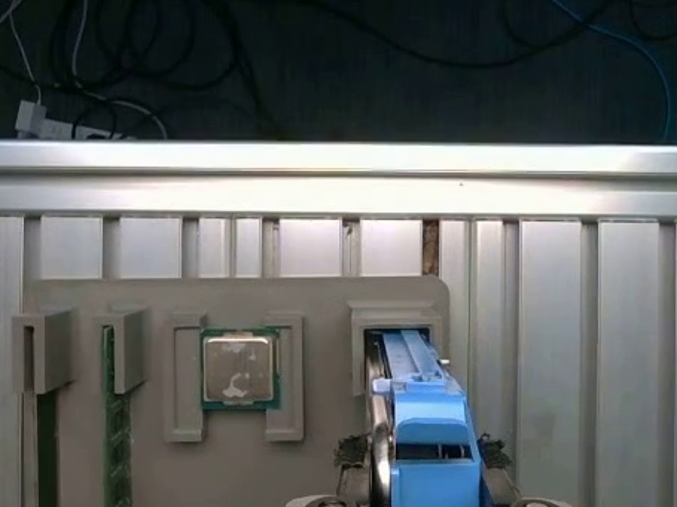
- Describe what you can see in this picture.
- A grey holder with a square silver-topped chip and green circuit boards sits on a ridged metal surface, with a blue and metallic object in front of its right-hand slot and dark cables in the background.
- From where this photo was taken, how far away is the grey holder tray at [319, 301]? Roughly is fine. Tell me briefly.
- Around 11 inches.
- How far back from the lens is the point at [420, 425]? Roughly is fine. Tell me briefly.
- Depth: 5 inches.
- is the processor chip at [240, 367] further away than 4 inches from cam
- yep
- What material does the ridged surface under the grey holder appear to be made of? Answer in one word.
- Metal
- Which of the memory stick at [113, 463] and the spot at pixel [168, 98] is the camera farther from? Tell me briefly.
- Farther: the spot at pixel [168, 98]
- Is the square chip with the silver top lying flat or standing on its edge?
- lying flat
